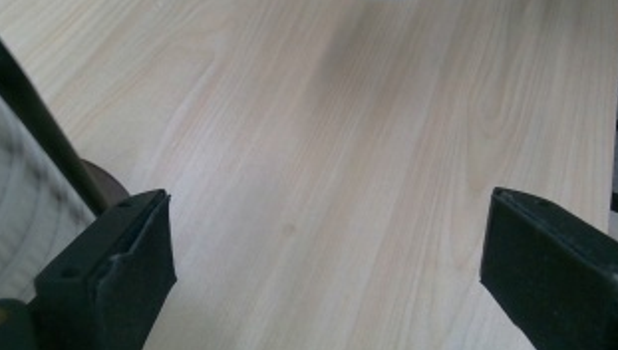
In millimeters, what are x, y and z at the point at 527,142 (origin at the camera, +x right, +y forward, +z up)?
(123, 250, 18)

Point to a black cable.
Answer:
(4, 88)

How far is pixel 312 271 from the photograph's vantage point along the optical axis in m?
0.196

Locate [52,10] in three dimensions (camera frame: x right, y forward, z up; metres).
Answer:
(-0.149, 0.245, 0.096)

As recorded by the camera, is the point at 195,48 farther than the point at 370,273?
Yes

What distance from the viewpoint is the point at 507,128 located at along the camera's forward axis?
0.828 ft

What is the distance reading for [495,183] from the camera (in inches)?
9.18

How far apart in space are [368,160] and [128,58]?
0.144m

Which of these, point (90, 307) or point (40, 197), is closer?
point (90, 307)

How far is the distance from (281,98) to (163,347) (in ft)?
0.454

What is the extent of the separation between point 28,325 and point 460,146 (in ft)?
0.731

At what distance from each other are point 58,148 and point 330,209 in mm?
132

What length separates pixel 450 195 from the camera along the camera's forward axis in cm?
22.5

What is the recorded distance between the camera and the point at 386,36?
0.273 meters

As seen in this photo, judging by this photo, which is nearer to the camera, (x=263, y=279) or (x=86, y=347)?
(x=86, y=347)

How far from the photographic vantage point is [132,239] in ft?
0.258

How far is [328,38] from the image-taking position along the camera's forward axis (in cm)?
26.5

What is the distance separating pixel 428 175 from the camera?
229 millimetres
